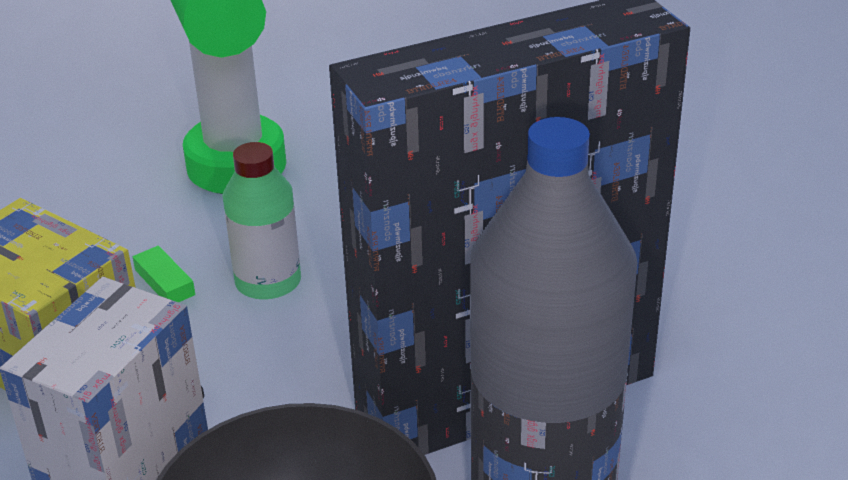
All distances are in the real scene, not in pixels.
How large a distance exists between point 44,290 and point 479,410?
1.114ft

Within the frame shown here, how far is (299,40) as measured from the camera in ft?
4.556

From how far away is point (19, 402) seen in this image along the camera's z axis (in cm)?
76.1

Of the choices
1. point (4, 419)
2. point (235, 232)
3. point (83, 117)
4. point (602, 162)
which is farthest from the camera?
point (83, 117)

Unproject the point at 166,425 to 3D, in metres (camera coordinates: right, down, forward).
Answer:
(-0.156, 0.113, 0.806)

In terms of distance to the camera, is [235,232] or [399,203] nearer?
[399,203]

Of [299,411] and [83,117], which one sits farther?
[83,117]

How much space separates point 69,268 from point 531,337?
39.1cm

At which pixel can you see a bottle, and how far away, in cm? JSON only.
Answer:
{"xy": [550, 321], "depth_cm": 67.1}

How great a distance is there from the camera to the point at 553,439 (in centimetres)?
72.1

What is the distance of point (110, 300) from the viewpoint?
795mm

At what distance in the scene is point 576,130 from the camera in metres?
0.657

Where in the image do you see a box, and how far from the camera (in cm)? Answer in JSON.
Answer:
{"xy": [462, 161], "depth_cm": 77.9}

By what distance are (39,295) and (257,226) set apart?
0.176 meters

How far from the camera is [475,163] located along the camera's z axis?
30.87 inches

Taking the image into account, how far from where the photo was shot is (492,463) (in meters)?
0.753

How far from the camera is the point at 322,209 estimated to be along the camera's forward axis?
1.144 metres

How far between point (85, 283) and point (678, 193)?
51.5cm

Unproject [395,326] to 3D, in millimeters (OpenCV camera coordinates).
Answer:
(-18, 54, 830)
